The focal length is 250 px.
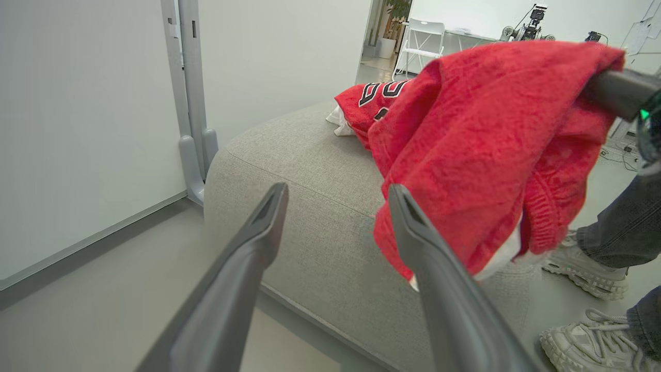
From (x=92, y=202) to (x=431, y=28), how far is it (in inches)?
132.69

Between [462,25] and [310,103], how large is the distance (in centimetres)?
333.9

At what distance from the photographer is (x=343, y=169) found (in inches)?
15.87

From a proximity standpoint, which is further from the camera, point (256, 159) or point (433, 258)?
point (256, 159)

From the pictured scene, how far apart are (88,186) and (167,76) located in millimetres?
302

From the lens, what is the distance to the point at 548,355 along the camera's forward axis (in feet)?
1.73

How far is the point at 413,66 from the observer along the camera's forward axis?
10.496 ft

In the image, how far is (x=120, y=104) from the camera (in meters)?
0.51

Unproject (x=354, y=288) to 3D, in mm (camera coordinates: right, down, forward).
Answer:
(34, 135, 369)

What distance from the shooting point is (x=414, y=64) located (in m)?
3.18

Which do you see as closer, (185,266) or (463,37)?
(185,266)

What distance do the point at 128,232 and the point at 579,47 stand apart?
3.033 feet

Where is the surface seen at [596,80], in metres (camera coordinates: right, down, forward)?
(0.175, -0.076, 0.154)

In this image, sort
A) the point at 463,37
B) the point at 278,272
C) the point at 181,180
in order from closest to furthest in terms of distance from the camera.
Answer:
the point at 278,272, the point at 181,180, the point at 463,37

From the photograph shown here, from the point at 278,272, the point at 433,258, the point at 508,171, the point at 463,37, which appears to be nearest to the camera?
the point at 433,258

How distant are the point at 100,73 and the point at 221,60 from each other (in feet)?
0.96

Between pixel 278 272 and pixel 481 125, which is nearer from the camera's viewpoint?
pixel 481 125

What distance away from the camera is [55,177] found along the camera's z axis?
1.518 feet

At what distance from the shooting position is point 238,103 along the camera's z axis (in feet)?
2.58

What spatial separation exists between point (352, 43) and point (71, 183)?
1.21 metres

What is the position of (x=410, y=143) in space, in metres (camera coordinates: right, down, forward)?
(0.068, -0.045, 0.215)

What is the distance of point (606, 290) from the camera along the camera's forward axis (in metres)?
0.68

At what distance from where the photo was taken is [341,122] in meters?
0.51
